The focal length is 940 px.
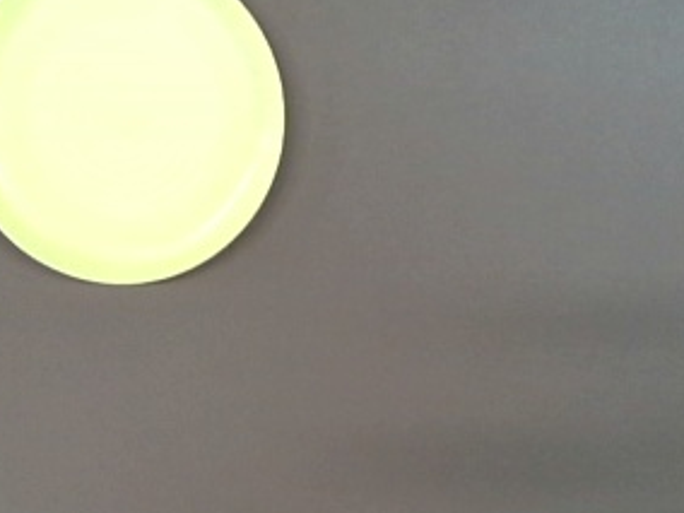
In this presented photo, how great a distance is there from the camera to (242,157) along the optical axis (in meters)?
0.547

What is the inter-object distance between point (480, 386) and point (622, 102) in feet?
0.612

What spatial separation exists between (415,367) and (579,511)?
5.95 inches

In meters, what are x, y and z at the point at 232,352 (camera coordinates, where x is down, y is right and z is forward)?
(0.060, -0.068, 0.573)

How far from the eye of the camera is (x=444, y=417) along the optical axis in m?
0.600

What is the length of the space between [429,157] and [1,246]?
260 mm

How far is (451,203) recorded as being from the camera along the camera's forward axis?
0.577 metres

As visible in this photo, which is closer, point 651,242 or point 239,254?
point 239,254

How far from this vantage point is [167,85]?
536 mm

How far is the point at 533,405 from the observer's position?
0.607 m

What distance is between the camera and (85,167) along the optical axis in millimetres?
537

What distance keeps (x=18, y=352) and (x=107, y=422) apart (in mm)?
71

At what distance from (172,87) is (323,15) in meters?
0.095

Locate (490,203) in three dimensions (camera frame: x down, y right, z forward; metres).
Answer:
(-0.030, 0.086, 0.581)

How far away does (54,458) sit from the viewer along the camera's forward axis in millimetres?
567

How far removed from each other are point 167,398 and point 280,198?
0.466 feet

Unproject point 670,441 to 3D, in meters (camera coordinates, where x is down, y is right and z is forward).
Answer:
(0.121, 0.209, 0.625)

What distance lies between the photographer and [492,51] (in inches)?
22.31

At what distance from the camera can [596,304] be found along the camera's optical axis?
0.602 m

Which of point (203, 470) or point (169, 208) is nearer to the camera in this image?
point (169, 208)
